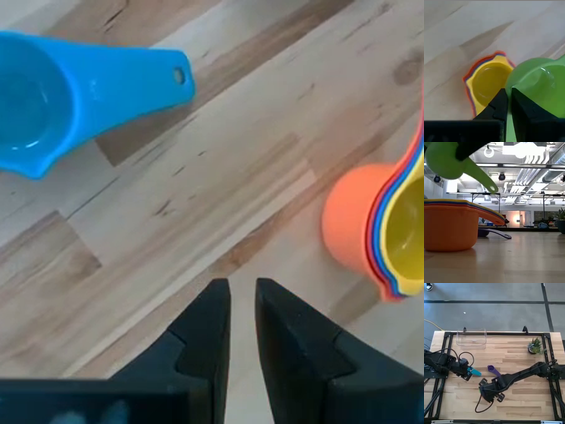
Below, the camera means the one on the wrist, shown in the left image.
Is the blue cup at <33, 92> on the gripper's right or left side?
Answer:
left
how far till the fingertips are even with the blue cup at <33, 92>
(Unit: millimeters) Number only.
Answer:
121
